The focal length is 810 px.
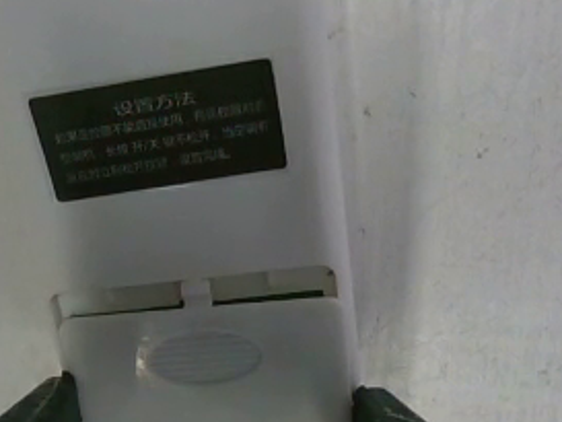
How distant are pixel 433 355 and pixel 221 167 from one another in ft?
0.204

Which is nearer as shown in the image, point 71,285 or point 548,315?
point 71,285

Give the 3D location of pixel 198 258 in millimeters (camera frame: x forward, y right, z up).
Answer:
(132, -13, -8)

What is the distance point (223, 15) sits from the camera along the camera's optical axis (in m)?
0.118

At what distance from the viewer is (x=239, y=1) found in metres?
0.117

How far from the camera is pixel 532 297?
15.5 centimetres

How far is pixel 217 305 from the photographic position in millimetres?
136

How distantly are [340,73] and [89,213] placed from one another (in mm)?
48

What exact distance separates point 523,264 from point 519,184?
1.6cm

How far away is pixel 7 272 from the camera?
0.151 metres

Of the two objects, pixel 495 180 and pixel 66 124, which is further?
pixel 495 180

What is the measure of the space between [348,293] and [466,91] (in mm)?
39

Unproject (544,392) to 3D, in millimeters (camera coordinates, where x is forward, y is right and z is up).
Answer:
(163, 53, -37)

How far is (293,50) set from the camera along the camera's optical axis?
120 millimetres

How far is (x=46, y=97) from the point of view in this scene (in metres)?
0.122

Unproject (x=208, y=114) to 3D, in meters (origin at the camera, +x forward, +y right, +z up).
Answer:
(0.123, -0.011, 0.014)

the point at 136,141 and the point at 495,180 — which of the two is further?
the point at 495,180

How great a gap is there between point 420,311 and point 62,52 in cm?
8.1

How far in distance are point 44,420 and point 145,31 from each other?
58 millimetres

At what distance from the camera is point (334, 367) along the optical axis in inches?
5.51

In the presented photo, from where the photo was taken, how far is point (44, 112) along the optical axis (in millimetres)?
122
